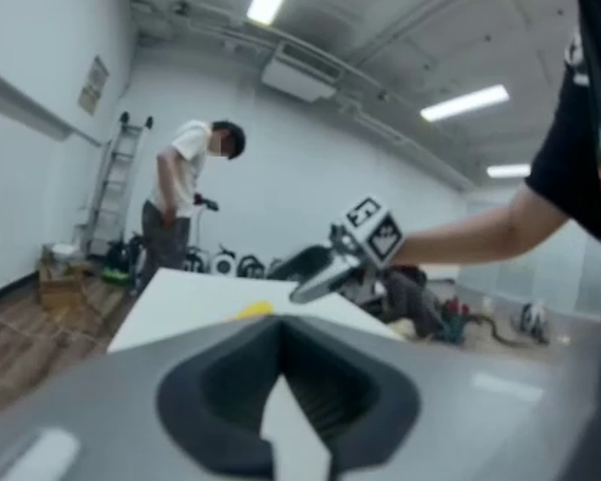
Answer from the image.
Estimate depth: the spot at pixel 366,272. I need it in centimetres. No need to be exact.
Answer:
34 centimetres
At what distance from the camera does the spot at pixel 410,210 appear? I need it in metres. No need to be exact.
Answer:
4.87 metres
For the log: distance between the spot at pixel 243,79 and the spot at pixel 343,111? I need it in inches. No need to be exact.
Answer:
67 inches
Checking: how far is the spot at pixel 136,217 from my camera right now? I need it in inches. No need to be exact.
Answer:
94 inches
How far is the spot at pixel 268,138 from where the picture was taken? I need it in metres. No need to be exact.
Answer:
3.08 metres
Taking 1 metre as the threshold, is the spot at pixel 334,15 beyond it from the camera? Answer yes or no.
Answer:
yes
